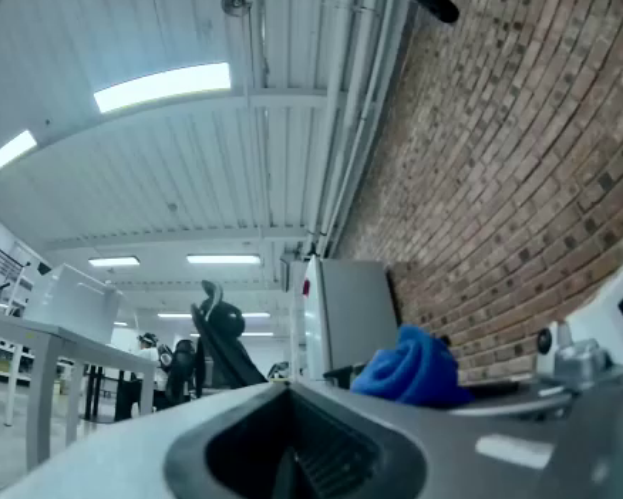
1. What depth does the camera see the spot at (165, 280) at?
383.9 cm.
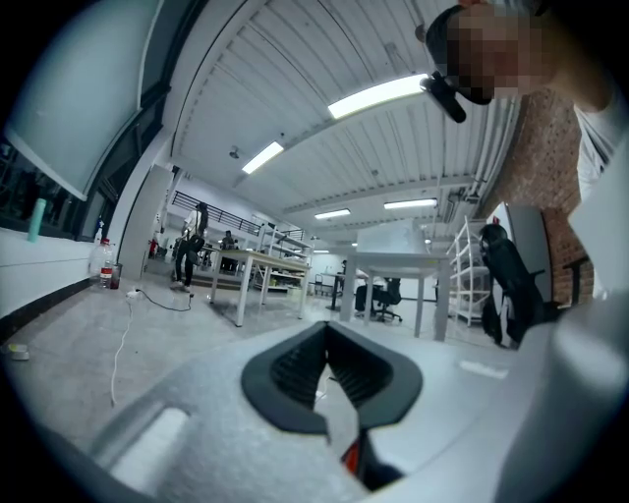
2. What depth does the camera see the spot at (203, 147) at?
217.8 cm.
